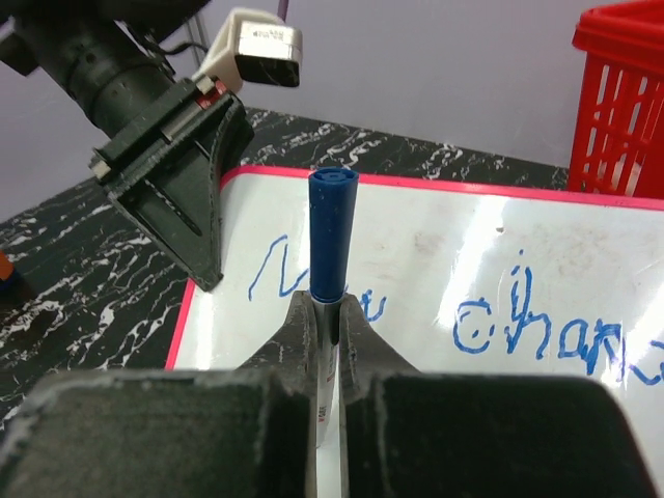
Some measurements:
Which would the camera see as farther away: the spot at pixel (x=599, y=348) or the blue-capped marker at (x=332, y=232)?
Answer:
the spot at pixel (x=599, y=348)
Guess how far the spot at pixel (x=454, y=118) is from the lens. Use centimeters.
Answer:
around 64.5 cm
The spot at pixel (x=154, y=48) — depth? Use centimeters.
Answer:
around 27.1 cm
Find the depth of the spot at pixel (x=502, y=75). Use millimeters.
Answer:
around 569 mm
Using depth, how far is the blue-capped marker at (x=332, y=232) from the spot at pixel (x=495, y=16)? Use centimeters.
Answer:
around 56.6 cm
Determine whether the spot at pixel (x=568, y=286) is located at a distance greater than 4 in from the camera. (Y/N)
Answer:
Y
